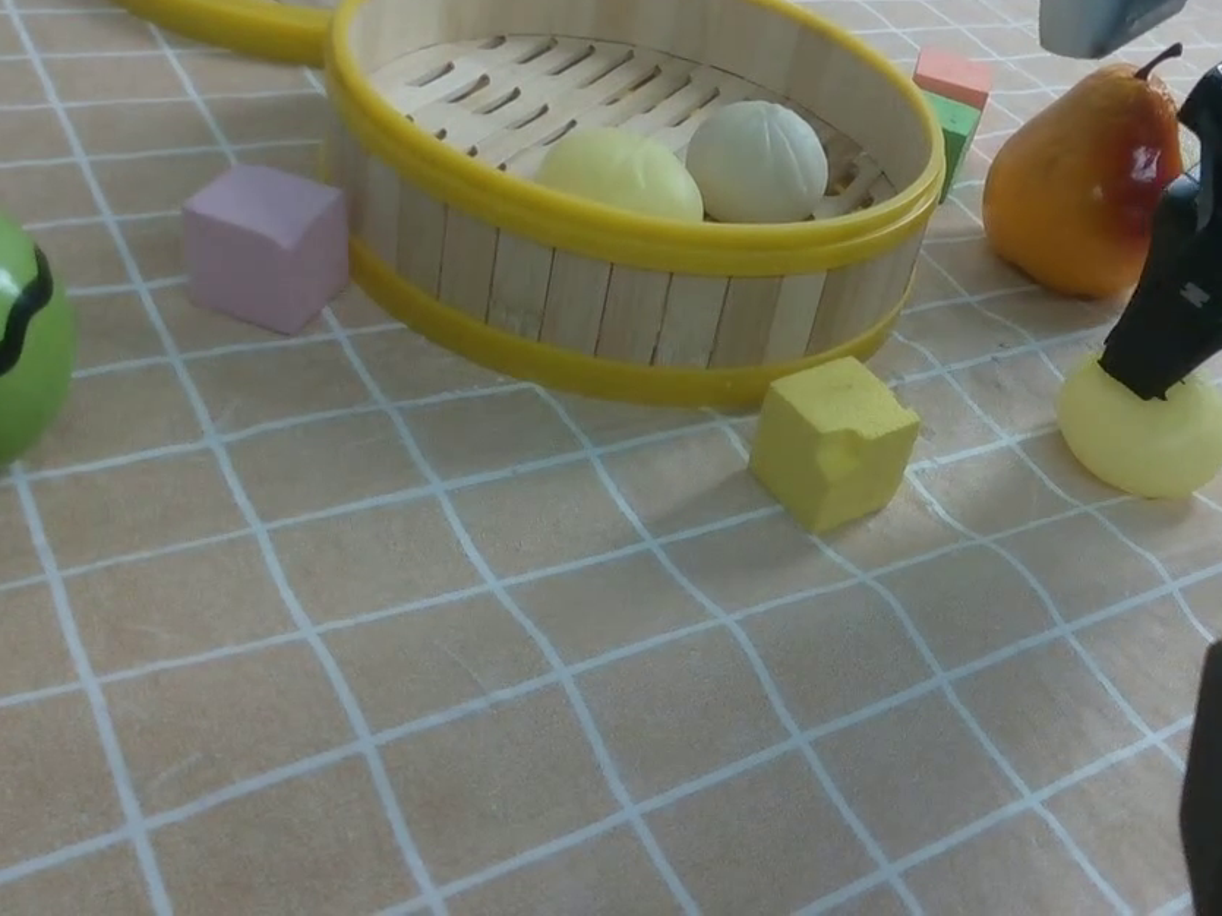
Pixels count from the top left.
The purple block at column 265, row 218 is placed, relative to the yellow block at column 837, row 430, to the left in this shot.
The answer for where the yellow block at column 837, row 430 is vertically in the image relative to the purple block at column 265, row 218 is down.
